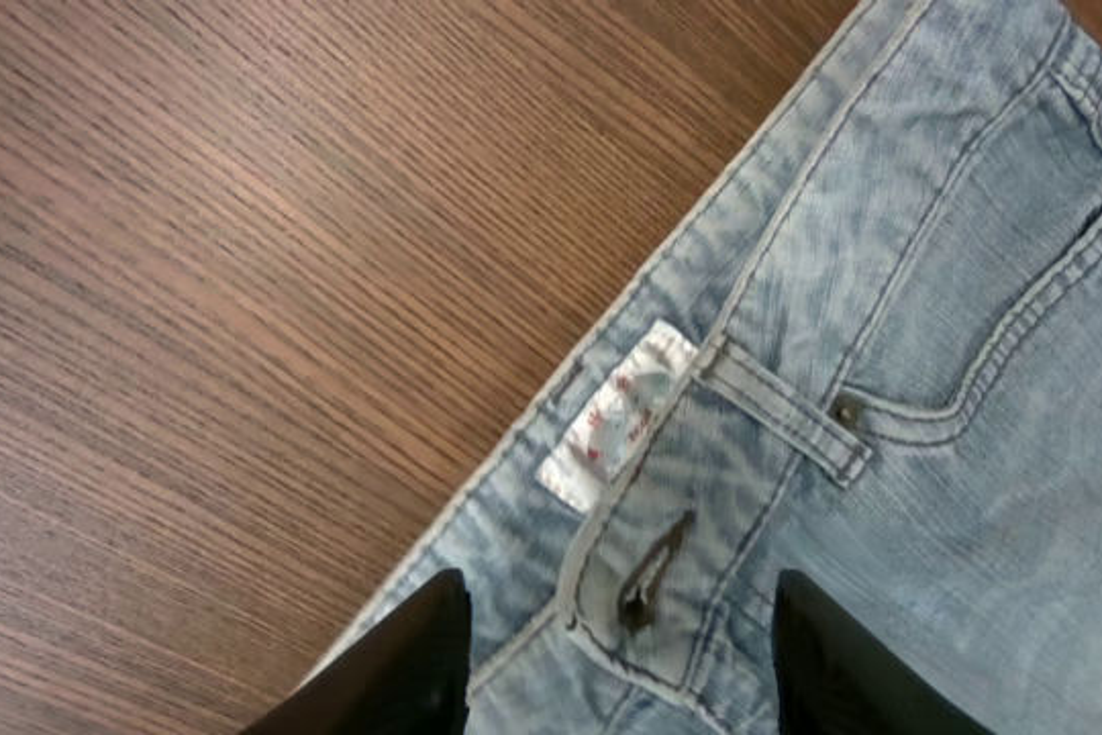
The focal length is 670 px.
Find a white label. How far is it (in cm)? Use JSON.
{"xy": [592, 452], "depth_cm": 17.4}
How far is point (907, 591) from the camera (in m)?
0.203
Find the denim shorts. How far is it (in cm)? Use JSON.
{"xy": [964, 284], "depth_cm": 19.8}
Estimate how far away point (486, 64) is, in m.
0.160
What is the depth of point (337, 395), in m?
0.158
